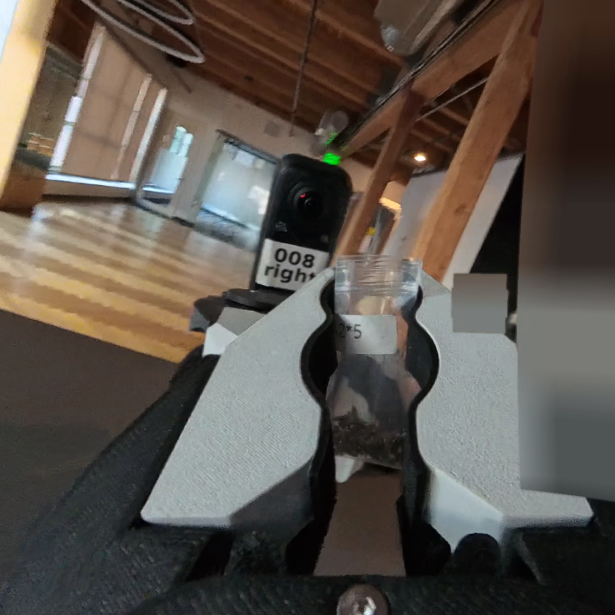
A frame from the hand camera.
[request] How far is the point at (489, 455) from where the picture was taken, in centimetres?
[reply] about 6.8cm
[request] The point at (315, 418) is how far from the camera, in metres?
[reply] about 0.080m
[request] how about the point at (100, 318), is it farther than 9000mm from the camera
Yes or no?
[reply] no
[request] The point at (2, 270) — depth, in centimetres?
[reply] about 390.2cm
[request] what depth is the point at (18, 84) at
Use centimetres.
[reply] about 537.4cm
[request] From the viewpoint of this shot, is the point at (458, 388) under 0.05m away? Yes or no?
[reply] no
